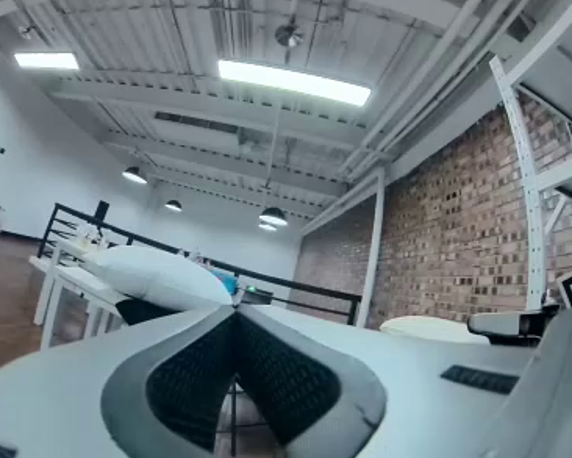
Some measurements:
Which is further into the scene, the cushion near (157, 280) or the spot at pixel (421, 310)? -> the spot at pixel (421, 310)
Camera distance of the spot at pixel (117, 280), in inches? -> around 33.0 inches
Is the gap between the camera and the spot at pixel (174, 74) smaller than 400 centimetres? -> yes
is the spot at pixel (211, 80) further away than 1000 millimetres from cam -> yes
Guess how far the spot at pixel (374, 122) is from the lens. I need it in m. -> around 2.784 metres
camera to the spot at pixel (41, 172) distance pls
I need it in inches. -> around 115.2 inches
